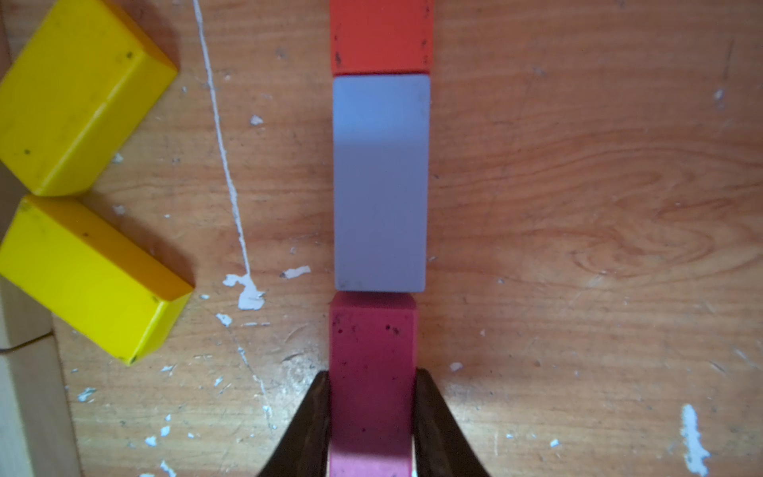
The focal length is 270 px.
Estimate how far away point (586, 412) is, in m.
0.102
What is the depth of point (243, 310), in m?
0.105
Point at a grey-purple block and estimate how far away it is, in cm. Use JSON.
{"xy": [380, 181], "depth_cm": 8.0}
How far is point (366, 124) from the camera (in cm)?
7.9
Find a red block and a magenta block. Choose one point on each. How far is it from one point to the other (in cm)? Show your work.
Red block: pixel (382, 36), depth ≈ 7.6 cm
Magenta block: pixel (372, 342), depth ≈ 8.2 cm
Offset across the image ≈ 8.3 cm
Depth offset = 8.2 − 7.6 = 0.6 cm
Distance = √(offset across the image² + depth offset²) = √(8.3² + 0.6²) = 8.3 cm
